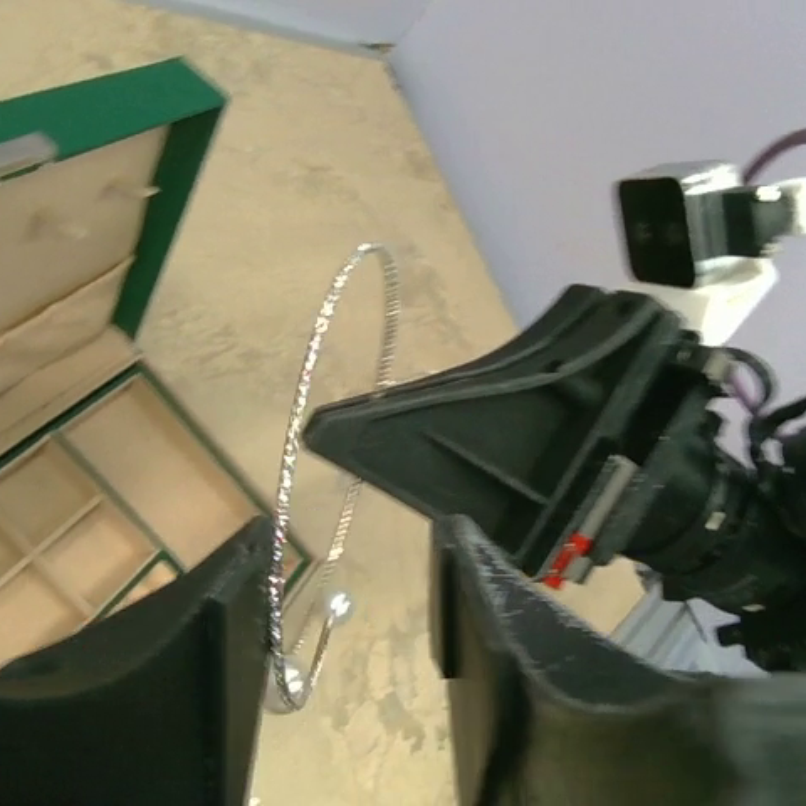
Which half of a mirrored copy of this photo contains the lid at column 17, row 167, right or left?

Right

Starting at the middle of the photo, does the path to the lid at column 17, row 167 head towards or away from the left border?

Towards

